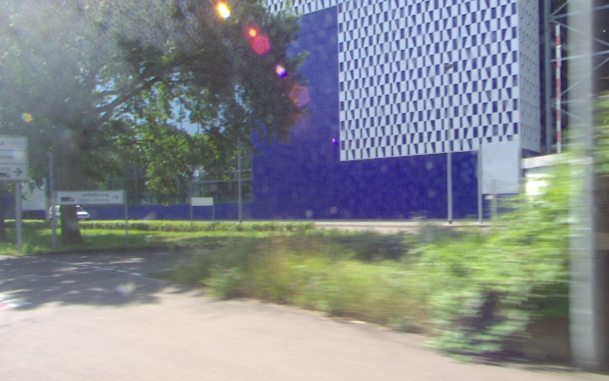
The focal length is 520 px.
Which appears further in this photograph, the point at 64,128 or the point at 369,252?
the point at 64,128

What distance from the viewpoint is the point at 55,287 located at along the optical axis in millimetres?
10409

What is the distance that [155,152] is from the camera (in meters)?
27.2

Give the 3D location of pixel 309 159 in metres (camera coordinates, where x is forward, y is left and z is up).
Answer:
(44.67, -0.59, 2.52)

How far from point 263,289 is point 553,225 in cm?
432

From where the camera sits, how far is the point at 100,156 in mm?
27426

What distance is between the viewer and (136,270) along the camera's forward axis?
1207cm

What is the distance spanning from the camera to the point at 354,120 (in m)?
41.5

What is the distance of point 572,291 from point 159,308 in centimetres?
552

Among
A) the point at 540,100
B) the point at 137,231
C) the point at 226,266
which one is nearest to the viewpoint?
the point at 226,266

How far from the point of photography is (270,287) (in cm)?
766

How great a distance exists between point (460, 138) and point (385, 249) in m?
27.3

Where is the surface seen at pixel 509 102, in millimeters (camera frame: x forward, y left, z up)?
(32941, -13583, 5674)

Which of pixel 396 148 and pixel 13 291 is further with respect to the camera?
pixel 396 148

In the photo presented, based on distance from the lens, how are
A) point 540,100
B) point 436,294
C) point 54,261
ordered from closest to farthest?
point 436,294 → point 54,261 → point 540,100

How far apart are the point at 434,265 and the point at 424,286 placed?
1.24 feet

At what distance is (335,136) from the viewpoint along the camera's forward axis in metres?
42.8

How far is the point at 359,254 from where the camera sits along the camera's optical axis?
10119mm

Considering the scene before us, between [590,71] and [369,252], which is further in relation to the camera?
[369,252]

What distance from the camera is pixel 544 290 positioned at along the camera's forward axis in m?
4.24

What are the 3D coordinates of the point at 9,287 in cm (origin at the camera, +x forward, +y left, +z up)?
(1082, 552, -179)

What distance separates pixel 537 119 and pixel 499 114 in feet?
13.5

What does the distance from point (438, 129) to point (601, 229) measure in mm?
33870
